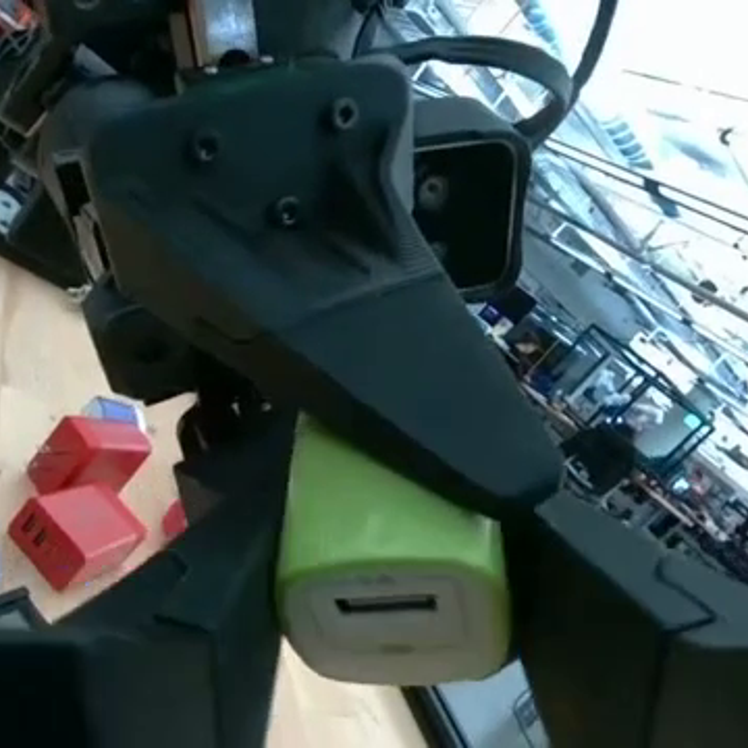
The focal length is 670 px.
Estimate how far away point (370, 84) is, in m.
0.111
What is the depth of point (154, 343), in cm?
15.1
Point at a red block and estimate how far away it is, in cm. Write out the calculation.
Pixel: (75, 530)
Edge pixels: (45, 494), (108, 569)
Size in the image = √((108 - 45)² + (569 - 494)²) = 98 px
Actual size ≈ 5.2 cm
Depth = focal length · actual size / size in the image = 670 · 5.2 / 98 = 35.6 cm
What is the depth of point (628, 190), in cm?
464.3
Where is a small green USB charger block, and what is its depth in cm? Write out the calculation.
Pixel: (393, 603)
Edge pixels: (280, 542), (504, 576)
Size in the image = √((504 - 280)² + (576 - 542)²) = 227 px
Actual size ≈ 2.7 cm
Depth = focal length · actual size / size in the image = 670 · 2.7 / 227 = 8.0 cm
